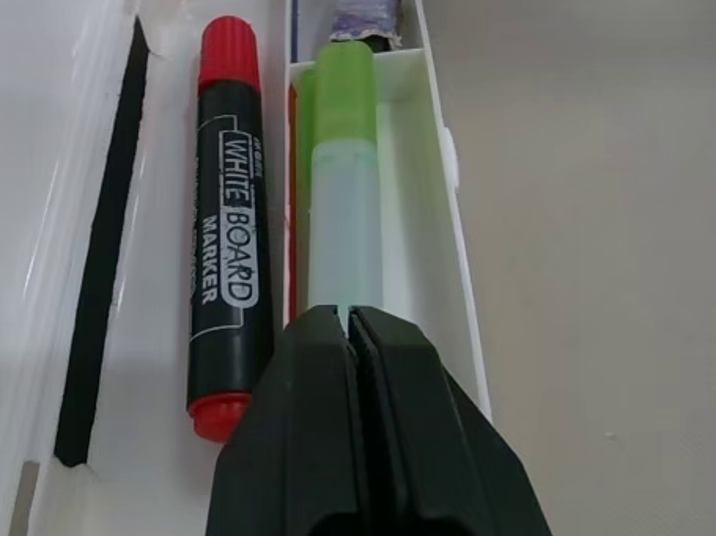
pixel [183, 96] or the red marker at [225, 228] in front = red marker at [225, 228]
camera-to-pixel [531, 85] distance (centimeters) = 17.6
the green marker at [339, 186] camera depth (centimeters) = 13.1
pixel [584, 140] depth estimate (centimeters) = 16.4
